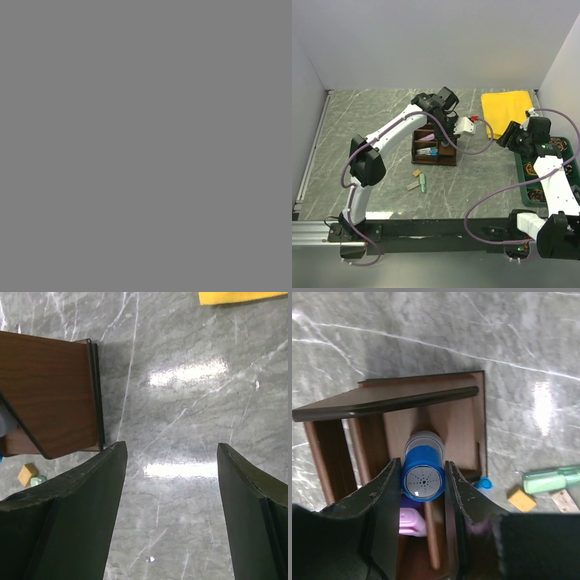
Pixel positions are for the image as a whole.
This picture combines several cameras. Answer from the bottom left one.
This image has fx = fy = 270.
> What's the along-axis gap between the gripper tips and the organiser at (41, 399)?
Roughly 11 cm.
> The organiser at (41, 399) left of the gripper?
Yes.
